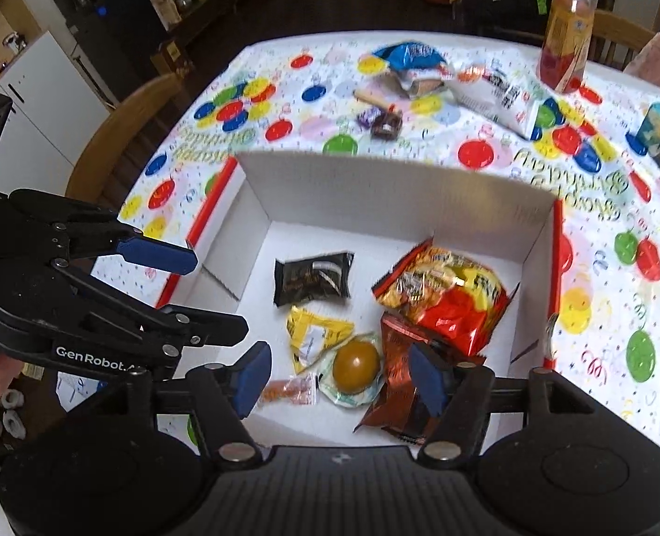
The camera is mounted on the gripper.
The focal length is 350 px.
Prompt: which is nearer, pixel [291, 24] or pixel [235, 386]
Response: Looks like pixel [235, 386].

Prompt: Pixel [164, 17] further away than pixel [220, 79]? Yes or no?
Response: Yes.

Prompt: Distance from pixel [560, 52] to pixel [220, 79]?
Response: My estimate is 22.8 in.

